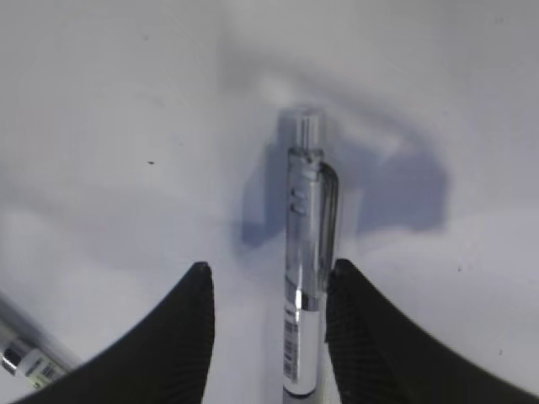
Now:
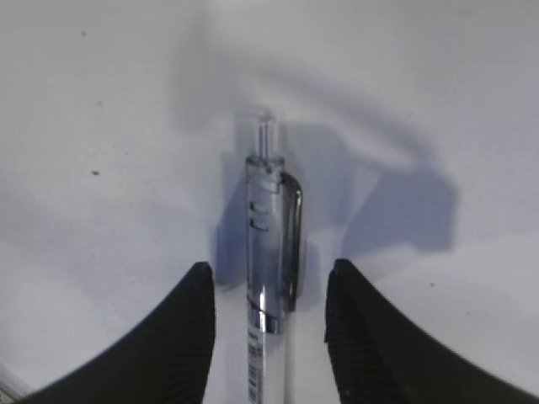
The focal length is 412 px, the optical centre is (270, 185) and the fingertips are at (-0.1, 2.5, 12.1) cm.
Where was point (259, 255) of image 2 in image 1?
[298, 237]
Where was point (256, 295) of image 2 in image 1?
[294, 274]
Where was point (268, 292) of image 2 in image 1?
[304, 271]
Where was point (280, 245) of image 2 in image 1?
[317, 228]
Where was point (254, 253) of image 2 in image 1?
[293, 236]
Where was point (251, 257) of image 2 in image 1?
[290, 239]
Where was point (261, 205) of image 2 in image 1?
[301, 192]
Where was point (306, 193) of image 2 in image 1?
[342, 181]
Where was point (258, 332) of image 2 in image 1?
[295, 309]
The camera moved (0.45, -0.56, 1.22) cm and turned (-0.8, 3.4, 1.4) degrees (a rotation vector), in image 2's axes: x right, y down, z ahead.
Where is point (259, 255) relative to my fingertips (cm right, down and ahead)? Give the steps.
In image 1: (298, 237)
Lens distortion: small
Corrected for the turn = (298, 237) rotated by (0.8, -3.4, -1.4) degrees = (275, 231)
Parallax in y = 231 - 255 = -24 px
Pixels from centre = 231 - 185 = 46 px
Depth = (focal length × move down - pixels from centre × move ahead) / parallax = (412 × (-0.56) - 46 × 1.22) / (-24) = (-230.72 - 56.12) / (-24) = -286.84 / (-24) = 12.0 cm
Right of the camera = (x - centre x) × depth / focal length = (259 - 270) × 12.0 / 412 = -0.3 cm
Down from the camera = (y - centre y) × depth / focal length = (255 - 185) × 12.0 / 412 = 2.0 cm
Offset = (right, down, depth) - fingertips = (-0.3, 2.0, 12.0) - (-0.1, 2.5, 12.1) = (-0.2, -0.5, -0.1) cm
If I closed now, would that point be between the fingertips? yes
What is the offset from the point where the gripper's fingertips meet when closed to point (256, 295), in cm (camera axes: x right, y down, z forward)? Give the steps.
In image 1: (294, 274)
Lens distortion: small
Corrected for the turn = (294, 274) rotated by (0.8, -3.4, -1.4) degrees = (272, 268)
Parallax in y = 268 - 295 = -27 px
Pixels from centre = 268 - 185 = 83 px
Depth = (focal length × move down - pixels from centre × move ahead) / parallax = (412 × (-0.56) - 83 × 1.22) / (-27) = (-230.72 - 101.26) / (-27) = -331.98 / (-27) = 12.3 cm
Right of the camera = (x - centre x) × depth / focal length = (256 - 270) × 12.3 / 412 = -0.4 cm
Down from the camera = (y - centre y) × depth / focal length = (295 - 185) × 12.3 / 412 = 3.3 cm
Offset = (right, down, depth) - fingertips = (-0.4, 3.3, 12.3) - (-0.1, 2.5, 12.1) = (-0.3, 0.8, 0.2) cm
If I closed now, would that point be between the fingertips? yes
